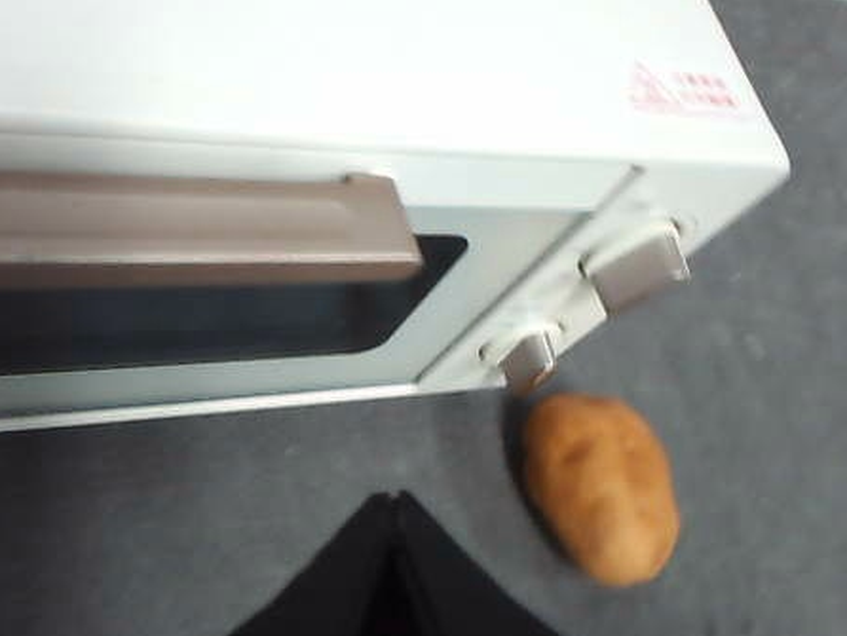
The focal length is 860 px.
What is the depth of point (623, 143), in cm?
25.9
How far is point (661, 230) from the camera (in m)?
0.301
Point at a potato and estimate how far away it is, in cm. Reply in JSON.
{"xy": [599, 485], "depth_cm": 39.7}
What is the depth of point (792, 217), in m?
0.650
